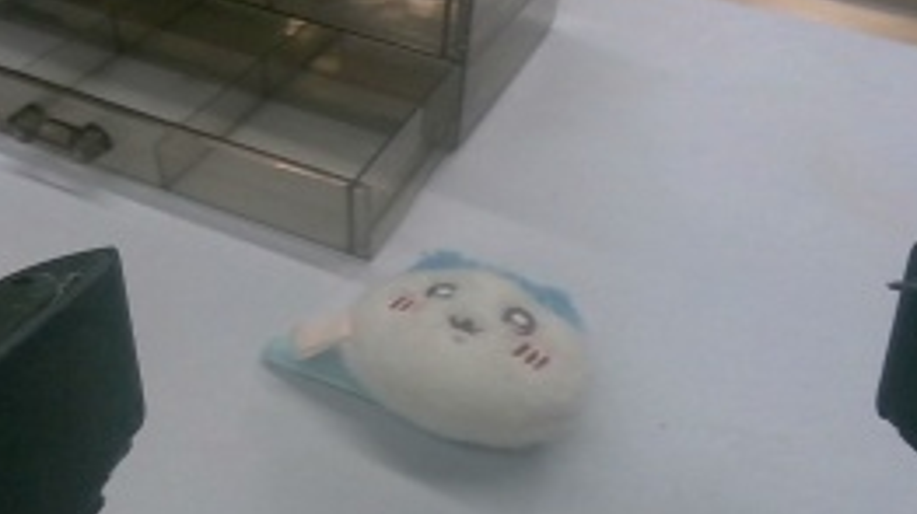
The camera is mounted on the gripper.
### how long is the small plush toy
62 mm.

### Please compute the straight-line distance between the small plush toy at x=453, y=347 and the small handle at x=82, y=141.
157 mm.

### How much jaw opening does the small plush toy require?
44 mm.

